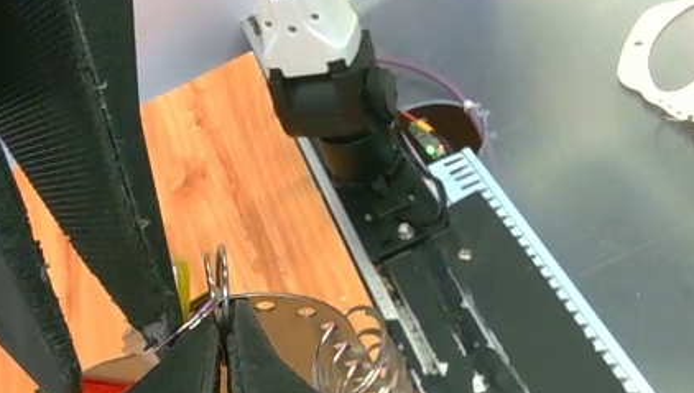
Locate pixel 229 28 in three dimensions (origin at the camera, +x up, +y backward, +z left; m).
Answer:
(0.202, -0.854, 0.144)

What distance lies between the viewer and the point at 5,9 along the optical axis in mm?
126

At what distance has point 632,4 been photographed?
27.51 inches

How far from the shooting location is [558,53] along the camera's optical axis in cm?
68.2

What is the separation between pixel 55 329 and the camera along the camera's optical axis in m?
0.102

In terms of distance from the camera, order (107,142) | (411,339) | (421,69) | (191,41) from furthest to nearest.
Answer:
(191,41) > (421,69) > (411,339) > (107,142)

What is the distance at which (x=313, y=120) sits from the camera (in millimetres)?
538

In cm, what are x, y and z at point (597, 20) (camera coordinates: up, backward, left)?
(15.9, -69.5, -22.3)

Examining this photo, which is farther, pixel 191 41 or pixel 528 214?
pixel 191 41

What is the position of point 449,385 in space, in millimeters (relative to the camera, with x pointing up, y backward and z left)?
(-130, -503, -68)

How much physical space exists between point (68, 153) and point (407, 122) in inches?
22.18

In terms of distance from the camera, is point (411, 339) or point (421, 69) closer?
point (411, 339)

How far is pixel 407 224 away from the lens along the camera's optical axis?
1.929ft

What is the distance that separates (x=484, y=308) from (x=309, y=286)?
13.9 cm

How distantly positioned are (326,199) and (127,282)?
0.515 meters

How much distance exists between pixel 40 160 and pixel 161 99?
698 mm

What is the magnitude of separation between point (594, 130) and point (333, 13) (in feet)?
0.827

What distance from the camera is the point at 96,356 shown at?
0.591 meters

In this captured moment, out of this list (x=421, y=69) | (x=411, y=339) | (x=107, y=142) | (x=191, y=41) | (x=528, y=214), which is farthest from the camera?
(x=191, y=41)

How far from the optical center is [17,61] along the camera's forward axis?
128 mm

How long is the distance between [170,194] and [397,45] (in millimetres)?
278

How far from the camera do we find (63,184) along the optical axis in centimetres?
12.9

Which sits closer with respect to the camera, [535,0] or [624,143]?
[624,143]
